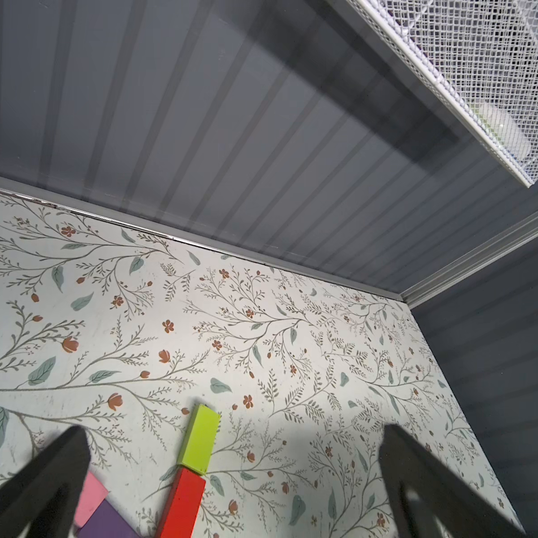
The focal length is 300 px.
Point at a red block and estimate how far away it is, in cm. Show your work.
Location: (188, 484)
Endpoints: (166, 501), (198, 511)
Apparent size = √((198 − 166)² + (511 − 501)²) = 34 px
Real size ≈ 3.2 cm
Depth = focal length × real size / apparent size = 300 × 3.2 / 34 = 28.2 cm
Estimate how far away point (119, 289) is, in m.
0.387
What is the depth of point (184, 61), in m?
0.338
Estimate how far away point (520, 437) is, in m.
0.646
